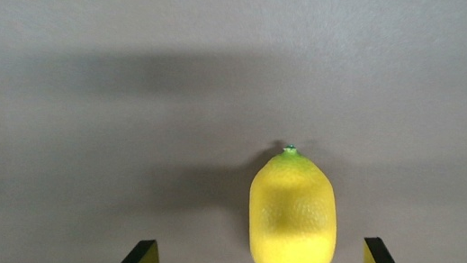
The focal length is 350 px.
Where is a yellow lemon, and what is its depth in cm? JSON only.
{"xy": [292, 215], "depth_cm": 20.1}
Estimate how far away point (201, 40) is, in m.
0.236
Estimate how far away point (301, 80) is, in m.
0.245
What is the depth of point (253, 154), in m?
0.254
